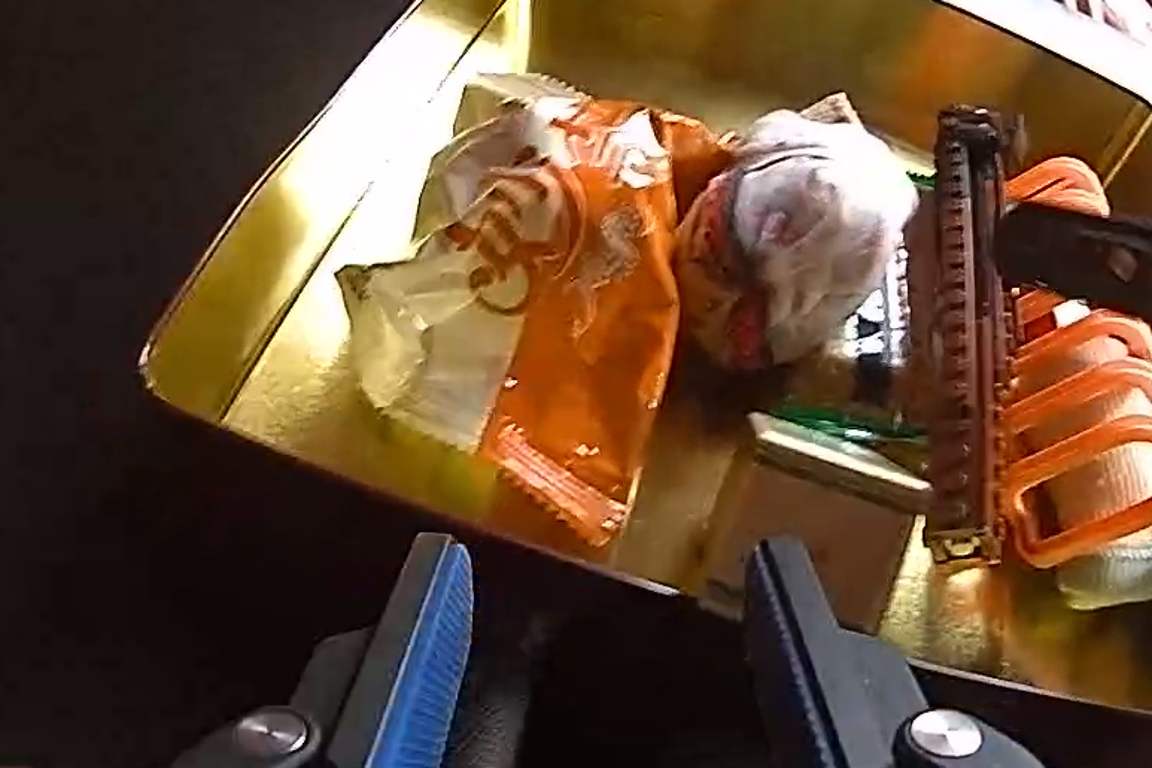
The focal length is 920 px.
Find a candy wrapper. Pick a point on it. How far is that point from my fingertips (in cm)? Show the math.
Where the fingertips would meet: at (603, 553), depth: about 13.1 cm
Candy wrapper: at (520, 340), depth: about 20.6 cm
Forward = object depth - fingertip depth = 20.6 - 13.1 = 7.5 cm
Right of the fingertips: about -1.9 cm
Down from the fingertips: about -2.9 cm
Straight-line distance = sqrt(forward^2 + right^2 + down^2) = sqrt(7.5^2 + (-1.9)^2 + (-2.9)^2) = 8.3 cm
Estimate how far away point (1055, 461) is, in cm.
20.2
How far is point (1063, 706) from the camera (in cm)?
14.6
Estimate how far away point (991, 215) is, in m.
0.198
